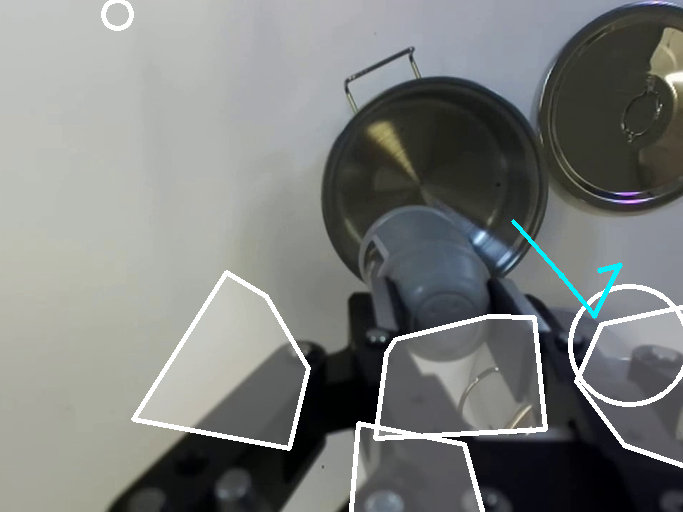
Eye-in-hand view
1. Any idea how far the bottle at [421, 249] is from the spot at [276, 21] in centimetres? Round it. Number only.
14
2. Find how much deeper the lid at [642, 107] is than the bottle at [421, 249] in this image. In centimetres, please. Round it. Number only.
8
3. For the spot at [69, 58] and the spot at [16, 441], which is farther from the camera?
spot at [16, 441]
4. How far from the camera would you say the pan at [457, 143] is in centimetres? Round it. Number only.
24
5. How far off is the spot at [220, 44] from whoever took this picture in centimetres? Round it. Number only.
25
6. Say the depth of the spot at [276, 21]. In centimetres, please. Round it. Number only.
25
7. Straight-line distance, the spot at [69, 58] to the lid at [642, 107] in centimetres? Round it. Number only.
28
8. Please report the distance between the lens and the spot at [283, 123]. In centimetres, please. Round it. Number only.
26
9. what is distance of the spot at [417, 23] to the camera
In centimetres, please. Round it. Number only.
25
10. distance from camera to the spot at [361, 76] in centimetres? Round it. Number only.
25
